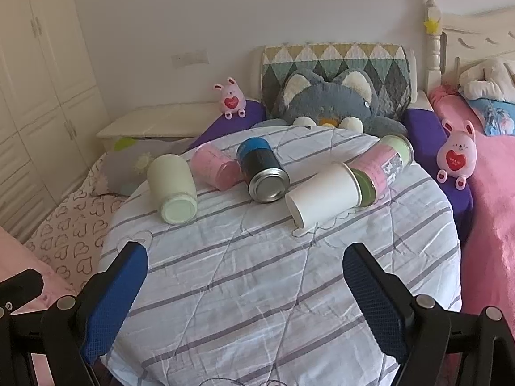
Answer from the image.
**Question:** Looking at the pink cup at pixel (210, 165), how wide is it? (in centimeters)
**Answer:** 5.7 cm

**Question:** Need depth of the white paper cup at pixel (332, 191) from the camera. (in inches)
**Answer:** 13.5 in

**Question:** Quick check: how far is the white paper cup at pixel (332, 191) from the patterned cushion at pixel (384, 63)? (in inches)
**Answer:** 36.1 in

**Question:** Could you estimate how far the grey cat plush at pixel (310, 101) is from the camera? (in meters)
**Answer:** 1.013 m

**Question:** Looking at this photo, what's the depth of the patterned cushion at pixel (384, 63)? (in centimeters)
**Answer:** 97.0 cm

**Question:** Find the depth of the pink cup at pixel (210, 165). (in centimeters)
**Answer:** 45.3 cm

